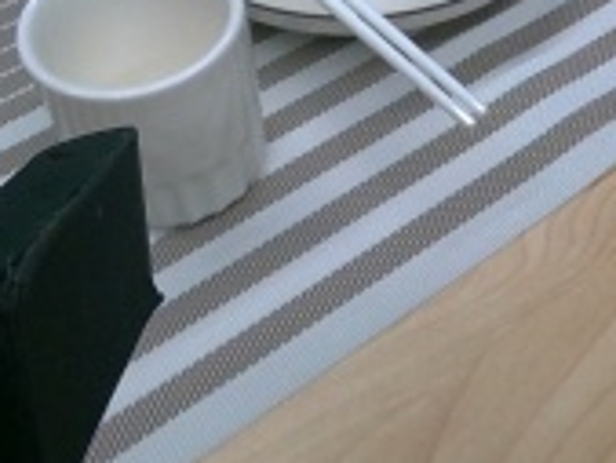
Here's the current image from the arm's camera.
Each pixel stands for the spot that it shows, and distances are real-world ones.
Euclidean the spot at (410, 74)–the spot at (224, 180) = 2.7 inches
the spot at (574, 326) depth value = 9.4 inches
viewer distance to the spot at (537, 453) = 8.6 inches
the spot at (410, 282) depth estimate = 9.9 inches
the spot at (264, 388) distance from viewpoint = 9.4 inches
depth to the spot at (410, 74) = 10.0 inches
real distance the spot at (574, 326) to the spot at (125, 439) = 5.4 inches
